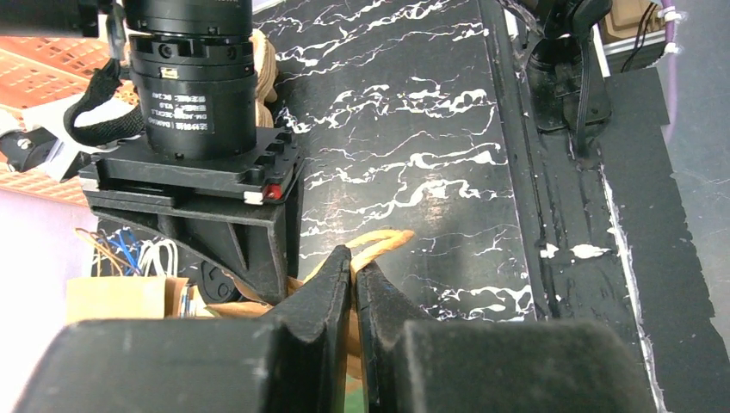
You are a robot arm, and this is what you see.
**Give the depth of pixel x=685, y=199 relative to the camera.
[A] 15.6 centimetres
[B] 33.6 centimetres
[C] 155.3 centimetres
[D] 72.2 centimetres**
B

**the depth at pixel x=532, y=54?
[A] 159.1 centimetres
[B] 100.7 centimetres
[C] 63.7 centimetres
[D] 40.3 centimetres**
D

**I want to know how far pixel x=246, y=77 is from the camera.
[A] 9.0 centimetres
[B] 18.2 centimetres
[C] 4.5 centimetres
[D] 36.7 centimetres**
B

